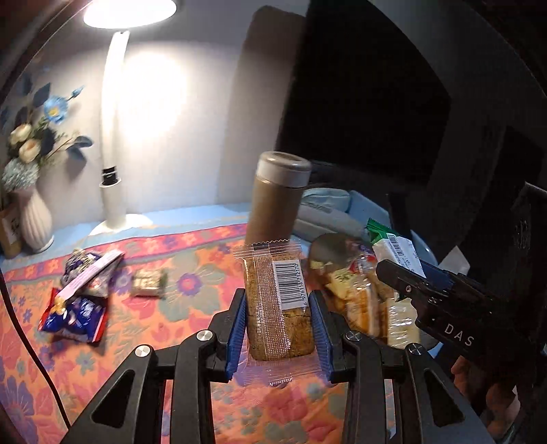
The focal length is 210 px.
Question: Find the distance between the surface at (342, 165) and the camera. (Unit: m)
Answer: ~0.529 metres

Question: Locate the brown thermos with one point.
Answer: (275, 202)

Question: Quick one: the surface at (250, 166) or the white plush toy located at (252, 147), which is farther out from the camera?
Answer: I'd need a view that shows the white plush toy, and this one doesn't.

